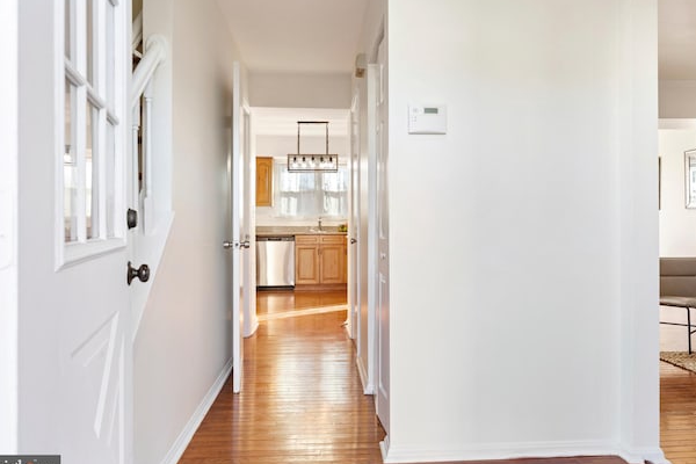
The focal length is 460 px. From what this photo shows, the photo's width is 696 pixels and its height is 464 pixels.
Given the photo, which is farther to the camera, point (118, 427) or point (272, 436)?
point (272, 436)

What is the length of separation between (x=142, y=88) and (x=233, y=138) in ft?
4.07

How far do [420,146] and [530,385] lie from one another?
1.21m

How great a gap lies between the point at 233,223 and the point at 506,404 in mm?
1933

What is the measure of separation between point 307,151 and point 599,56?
6182mm

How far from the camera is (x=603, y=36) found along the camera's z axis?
7.13ft

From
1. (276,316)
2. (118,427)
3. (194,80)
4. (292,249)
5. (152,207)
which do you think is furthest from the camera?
(292,249)

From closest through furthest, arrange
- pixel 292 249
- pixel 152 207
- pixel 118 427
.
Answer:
pixel 118 427 → pixel 152 207 → pixel 292 249

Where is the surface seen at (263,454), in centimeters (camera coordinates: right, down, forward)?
(-39, 104, 218)

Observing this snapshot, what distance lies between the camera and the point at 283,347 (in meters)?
4.07

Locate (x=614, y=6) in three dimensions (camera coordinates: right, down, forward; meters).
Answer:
(1.25, -1.06, 2.16)

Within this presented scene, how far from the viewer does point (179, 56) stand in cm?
222

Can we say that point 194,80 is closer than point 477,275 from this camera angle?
No

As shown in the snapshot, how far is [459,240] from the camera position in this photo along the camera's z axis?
2125 mm

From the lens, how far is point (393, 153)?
2096mm

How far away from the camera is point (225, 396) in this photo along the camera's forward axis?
2.97 metres

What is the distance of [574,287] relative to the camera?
85.2 inches

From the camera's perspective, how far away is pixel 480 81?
2133 millimetres

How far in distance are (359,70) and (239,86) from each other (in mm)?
855

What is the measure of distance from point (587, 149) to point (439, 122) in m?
0.72

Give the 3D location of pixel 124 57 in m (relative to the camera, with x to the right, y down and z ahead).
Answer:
(-0.54, -0.42, 1.12)

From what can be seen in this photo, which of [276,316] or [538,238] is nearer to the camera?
[538,238]

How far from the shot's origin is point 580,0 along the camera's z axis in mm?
2154
